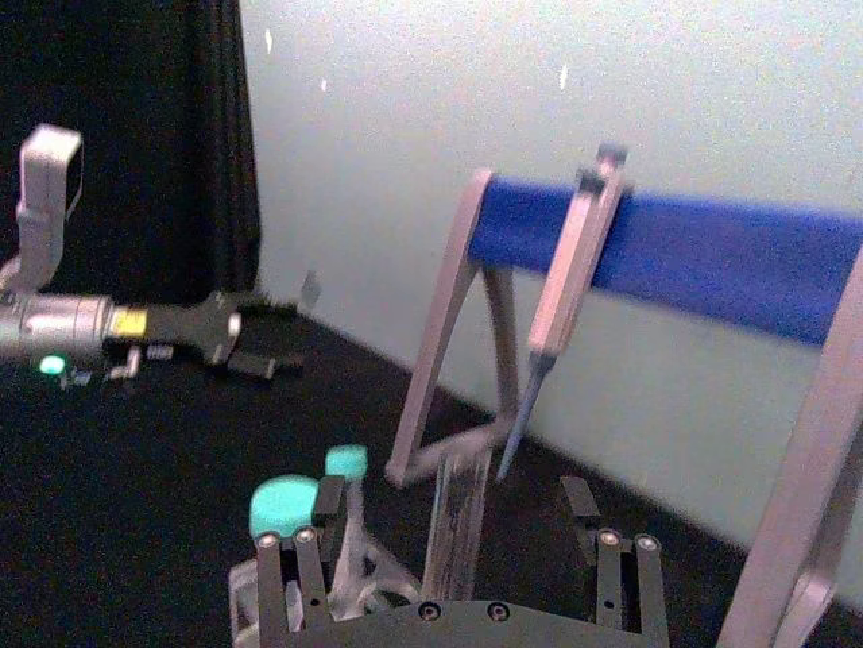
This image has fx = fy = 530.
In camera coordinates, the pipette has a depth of 0.33 m.
